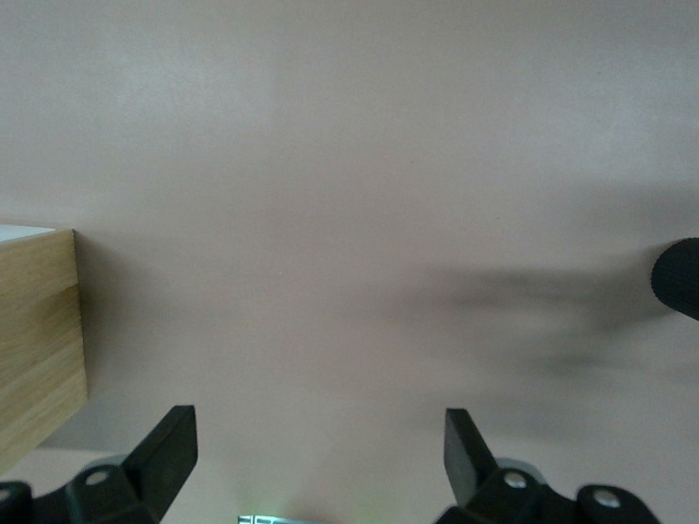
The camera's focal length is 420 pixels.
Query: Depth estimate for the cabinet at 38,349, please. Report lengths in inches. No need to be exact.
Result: 20 inches or so.
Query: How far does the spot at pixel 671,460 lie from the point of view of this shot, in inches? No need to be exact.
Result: Roughly 23 inches from the viewpoint.
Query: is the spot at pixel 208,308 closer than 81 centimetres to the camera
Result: yep
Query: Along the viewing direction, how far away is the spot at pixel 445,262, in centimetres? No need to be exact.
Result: 54 centimetres.
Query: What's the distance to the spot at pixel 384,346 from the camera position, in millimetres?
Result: Its depth is about 571 millimetres.
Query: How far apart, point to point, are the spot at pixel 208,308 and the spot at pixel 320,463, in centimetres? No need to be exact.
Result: It comes to 28 centimetres.
